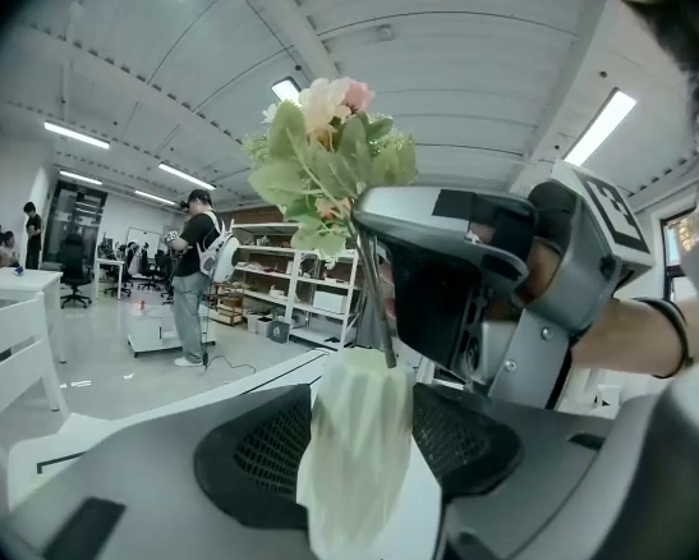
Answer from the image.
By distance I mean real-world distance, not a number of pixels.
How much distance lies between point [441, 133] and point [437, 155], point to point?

Between point [441, 133] and point [437, 155], the distance is 38.1 cm.

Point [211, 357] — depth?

Seen from the camera, point [211, 357] lies at a depth of 169.7 cm.

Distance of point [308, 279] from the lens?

Point [308, 279] is at a depth of 274.5 cm.

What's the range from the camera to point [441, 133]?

Relative to the camera, point [441, 133] sits at a depth of 170.4 cm.

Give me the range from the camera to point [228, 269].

In this image, the depth of point [228, 269] is roughly 164.2 cm.

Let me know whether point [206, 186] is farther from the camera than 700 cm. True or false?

False

